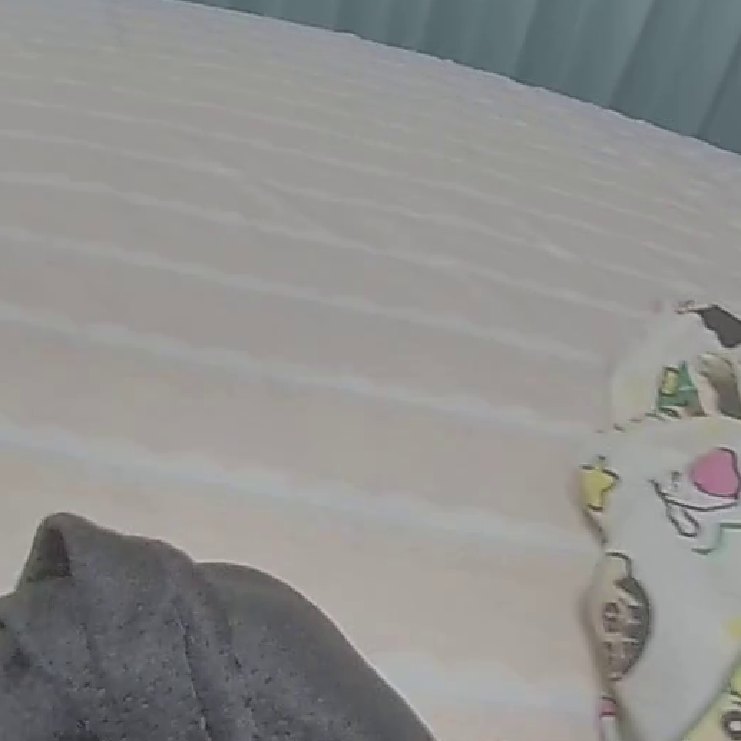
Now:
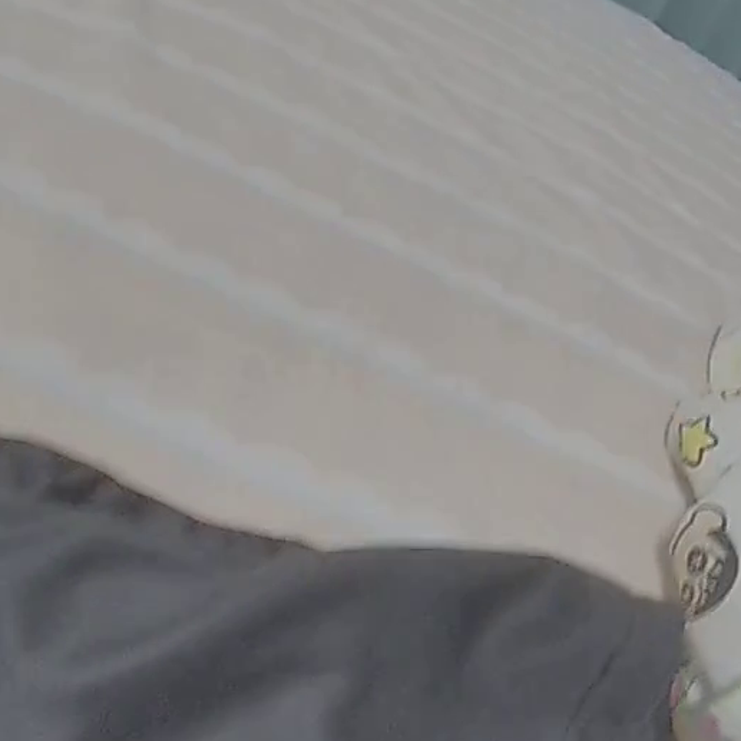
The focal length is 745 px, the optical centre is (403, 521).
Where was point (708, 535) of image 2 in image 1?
[617, 585]
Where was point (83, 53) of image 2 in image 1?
out of view
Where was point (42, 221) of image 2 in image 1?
out of view
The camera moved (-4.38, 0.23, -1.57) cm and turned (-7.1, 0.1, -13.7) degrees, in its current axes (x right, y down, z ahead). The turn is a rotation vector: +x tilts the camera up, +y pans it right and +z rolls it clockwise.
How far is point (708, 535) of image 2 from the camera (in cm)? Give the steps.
Match in image 1: (617, 585)
Lens distortion: too large to triangulate
Depth by eye ≈ 26.0 cm
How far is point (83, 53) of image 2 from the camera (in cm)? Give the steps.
Match in image 1: out of view, so can't triangulate
Depth by eye ≈ 32.8 cm
